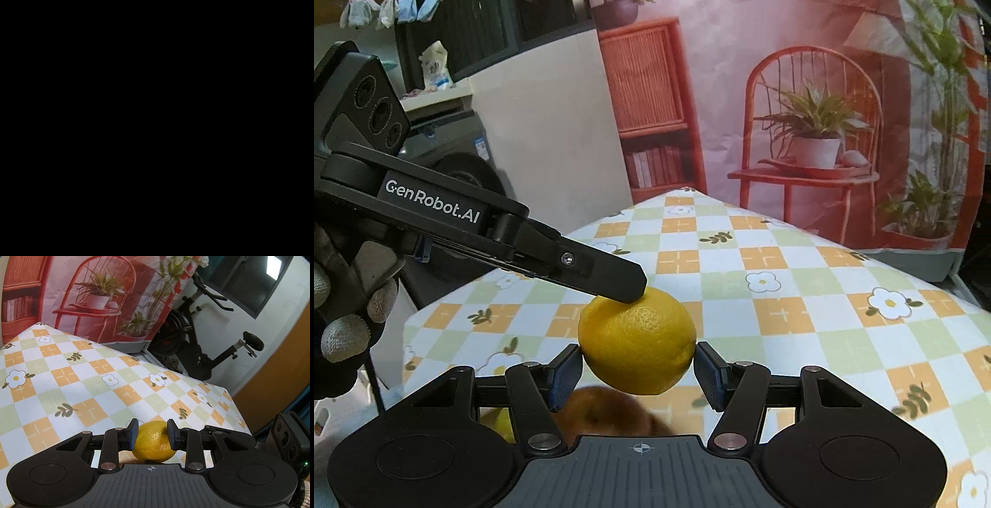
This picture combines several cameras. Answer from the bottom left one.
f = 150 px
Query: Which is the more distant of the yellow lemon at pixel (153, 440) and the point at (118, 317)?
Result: The farther one is the point at (118, 317).
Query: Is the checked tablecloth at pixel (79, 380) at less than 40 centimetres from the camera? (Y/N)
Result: Y
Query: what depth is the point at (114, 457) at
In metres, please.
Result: It's roughly 0.068 metres from the lens.
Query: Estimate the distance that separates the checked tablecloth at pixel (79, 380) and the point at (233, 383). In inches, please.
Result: I'd say 57.4 inches.
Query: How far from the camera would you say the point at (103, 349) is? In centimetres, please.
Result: Roughly 44.1 centimetres.
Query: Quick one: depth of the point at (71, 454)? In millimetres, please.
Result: Roughly 62 millimetres.
